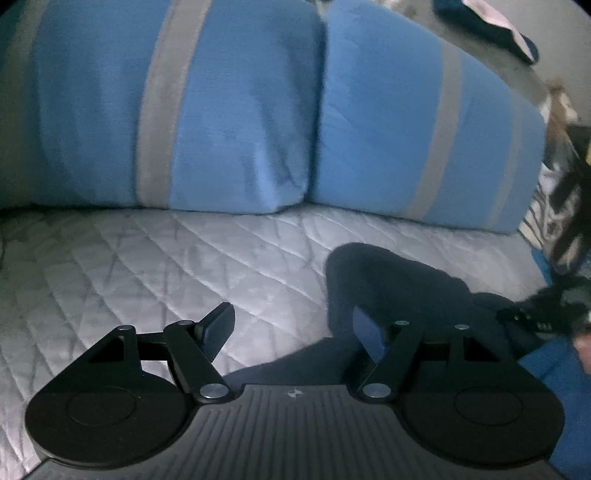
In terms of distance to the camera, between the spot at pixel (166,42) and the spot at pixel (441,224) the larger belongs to the spot at pixel (441,224).
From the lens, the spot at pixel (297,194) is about 34cm away.
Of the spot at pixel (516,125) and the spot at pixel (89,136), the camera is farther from the spot at pixel (516,125).
